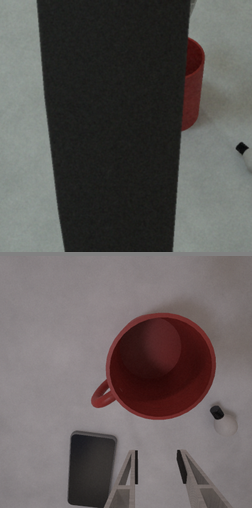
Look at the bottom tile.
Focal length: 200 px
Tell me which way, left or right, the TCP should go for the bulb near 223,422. right
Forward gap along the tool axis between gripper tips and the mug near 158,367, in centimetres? 16.7
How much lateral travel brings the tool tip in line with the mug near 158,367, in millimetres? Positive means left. -18
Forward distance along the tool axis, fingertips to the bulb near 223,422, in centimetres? 14.5
